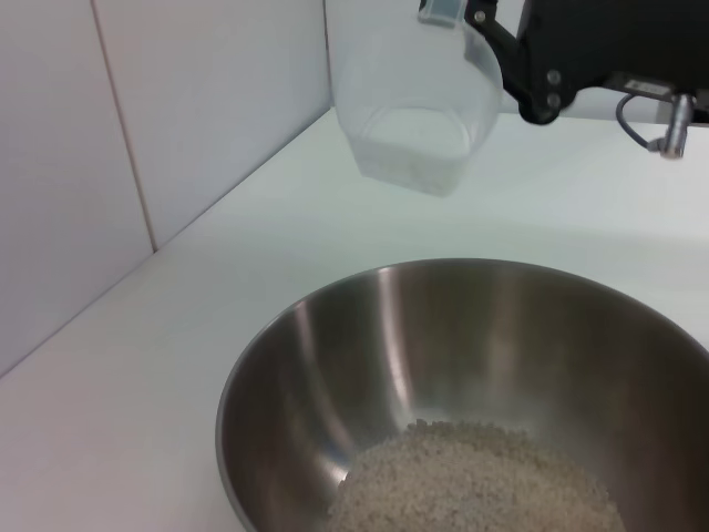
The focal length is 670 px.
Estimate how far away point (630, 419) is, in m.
0.354
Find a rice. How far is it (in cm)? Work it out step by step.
Position in the image: (475, 483)
Edge pixels: (348, 478), (592, 478)
Apparent span = 592 − 348 = 244 px
Actual span ≈ 12.9 cm
Distance from the camera = focal length × actual span ÷ apparent span = 670 × 12.9 ÷ 244 = 35.4 cm
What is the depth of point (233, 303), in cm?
53.1
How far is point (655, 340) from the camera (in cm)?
34.7
